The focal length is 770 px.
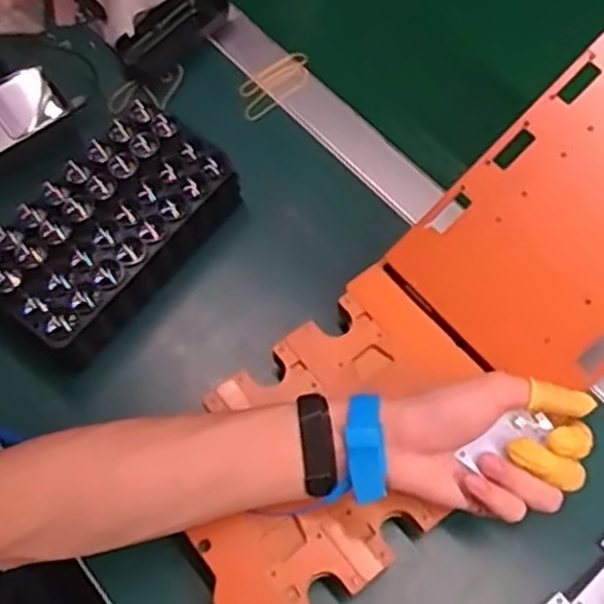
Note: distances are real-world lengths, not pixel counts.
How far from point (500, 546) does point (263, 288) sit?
248 millimetres

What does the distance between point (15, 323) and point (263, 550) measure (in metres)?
0.227

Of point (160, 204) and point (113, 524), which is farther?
point (160, 204)

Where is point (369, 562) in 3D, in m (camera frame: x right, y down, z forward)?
(0.042, 0.161, 0.481)

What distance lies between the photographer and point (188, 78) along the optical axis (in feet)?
2.224

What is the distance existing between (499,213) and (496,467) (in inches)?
6.84

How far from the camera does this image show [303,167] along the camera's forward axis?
2.115 ft

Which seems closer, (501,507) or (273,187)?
(501,507)

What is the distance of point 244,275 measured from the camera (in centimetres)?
59.9

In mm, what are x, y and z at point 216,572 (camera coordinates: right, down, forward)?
(-53, 167, 478)

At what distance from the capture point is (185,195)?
575mm

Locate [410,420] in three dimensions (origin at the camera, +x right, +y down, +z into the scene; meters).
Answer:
(0.064, 0.071, 0.462)

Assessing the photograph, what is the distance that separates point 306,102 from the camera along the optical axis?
0.687 meters

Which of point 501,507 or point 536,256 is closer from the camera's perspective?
point 501,507

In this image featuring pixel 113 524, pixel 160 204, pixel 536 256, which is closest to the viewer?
pixel 113 524

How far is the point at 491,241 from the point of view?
20.77 inches

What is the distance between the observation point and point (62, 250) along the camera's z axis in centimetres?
54.5

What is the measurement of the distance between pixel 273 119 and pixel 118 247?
0.199 meters

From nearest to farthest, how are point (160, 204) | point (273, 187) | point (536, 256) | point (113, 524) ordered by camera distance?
point (113, 524), point (536, 256), point (160, 204), point (273, 187)

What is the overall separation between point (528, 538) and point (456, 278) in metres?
0.180

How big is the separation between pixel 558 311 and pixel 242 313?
0.734 feet

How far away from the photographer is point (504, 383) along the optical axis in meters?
0.460

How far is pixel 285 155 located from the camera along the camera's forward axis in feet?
2.136
